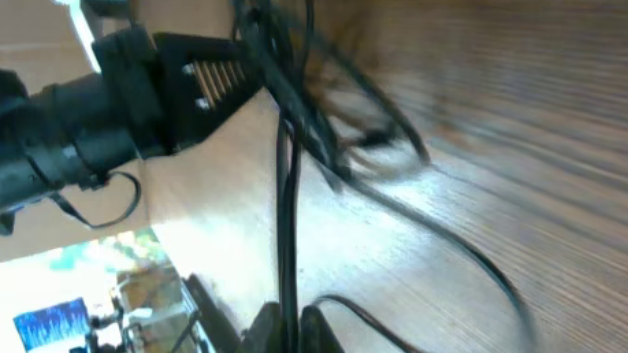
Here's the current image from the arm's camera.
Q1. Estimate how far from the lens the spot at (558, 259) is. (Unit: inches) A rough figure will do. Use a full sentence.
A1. The spot at (558, 259) lies at roughly 6 in from the camera.

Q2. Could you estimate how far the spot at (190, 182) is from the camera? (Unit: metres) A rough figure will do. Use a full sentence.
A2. The spot at (190, 182) appears at a camera distance of 0.58 m.

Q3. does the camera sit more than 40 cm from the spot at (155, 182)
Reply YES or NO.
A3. YES

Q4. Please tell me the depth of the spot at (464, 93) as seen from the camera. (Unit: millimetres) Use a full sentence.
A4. Measured from the camera, the spot at (464, 93) is 176 mm away.

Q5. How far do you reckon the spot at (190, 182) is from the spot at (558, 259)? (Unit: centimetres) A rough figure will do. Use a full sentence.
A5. In the real scene, the spot at (190, 182) and the spot at (558, 259) are separated by 49 cm, point to point.

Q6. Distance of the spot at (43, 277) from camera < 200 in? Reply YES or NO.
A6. YES

